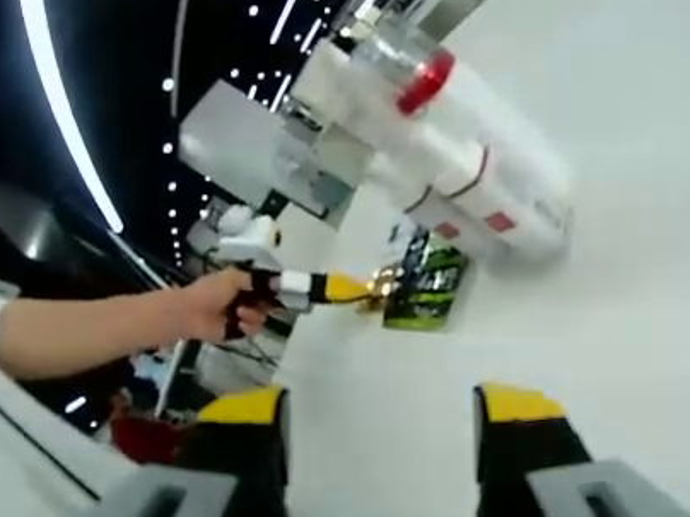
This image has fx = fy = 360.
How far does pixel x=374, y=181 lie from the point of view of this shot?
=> 0.22 m
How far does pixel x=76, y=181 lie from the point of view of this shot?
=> 2.71 m
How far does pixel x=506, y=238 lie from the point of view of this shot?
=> 0.19 m
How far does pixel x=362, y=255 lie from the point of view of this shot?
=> 0.52 m
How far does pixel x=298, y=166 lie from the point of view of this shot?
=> 4.16 m
